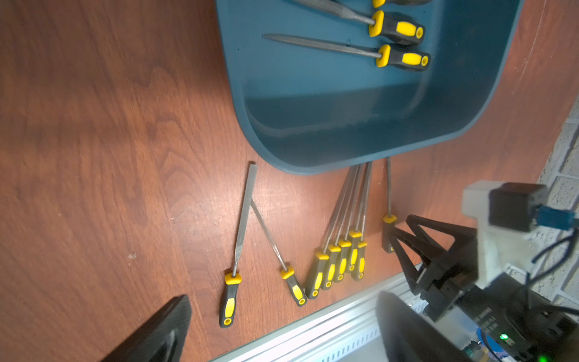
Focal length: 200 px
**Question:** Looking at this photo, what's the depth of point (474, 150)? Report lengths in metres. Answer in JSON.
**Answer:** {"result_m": 0.332}

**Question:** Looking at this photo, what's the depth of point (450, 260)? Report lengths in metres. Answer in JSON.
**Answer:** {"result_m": 0.219}

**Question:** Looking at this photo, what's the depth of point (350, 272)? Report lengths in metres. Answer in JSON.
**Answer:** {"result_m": 0.285}

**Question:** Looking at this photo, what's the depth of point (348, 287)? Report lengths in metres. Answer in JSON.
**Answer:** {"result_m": 0.323}

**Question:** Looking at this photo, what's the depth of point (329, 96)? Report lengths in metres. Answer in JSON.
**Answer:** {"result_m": 0.196}

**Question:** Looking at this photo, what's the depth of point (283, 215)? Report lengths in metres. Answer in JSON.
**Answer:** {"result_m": 0.227}

